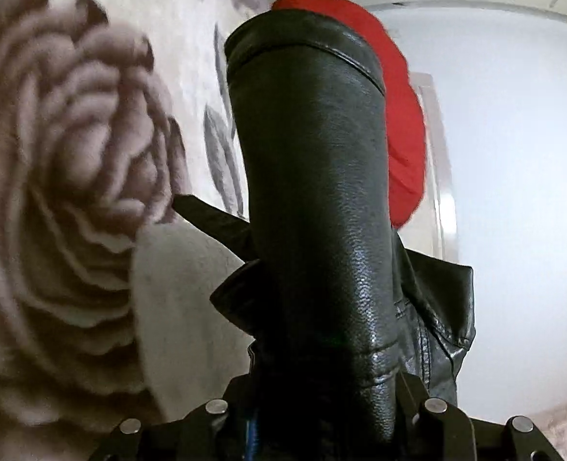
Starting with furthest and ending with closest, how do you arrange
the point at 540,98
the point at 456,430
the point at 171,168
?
the point at 540,98 > the point at 171,168 > the point at 456,430

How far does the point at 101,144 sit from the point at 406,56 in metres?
1.595

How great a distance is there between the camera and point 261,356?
89 millimetres

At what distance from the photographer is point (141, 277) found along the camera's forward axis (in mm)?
271

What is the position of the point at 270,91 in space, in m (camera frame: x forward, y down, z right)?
(0.080, -0.040, -0.005)

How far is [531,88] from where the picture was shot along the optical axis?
1.080m

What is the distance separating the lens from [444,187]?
1290 millimetres

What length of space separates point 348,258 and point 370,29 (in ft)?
3.530

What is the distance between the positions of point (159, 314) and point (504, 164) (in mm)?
1598

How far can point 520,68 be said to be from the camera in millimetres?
1088

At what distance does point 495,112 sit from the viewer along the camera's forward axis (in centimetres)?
117.5

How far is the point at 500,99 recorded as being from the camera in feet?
3.795

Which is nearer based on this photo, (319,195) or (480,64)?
(319,195)

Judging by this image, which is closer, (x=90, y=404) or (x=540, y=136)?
(x=90, y=404)

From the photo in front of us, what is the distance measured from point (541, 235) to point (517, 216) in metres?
0.186

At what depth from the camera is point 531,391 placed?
1.127m

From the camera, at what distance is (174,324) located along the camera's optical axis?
264mm

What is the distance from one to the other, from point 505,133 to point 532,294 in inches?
34.94

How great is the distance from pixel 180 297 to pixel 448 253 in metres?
1.373

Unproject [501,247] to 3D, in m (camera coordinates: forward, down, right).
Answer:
(1.206, 0.054, 1.096)

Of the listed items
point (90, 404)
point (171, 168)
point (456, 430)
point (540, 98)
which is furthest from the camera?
point (540, 98)

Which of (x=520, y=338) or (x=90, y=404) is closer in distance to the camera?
(x=90, y=404)

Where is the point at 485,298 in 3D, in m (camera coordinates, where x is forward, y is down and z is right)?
(1.240, 0.328, 1.040)
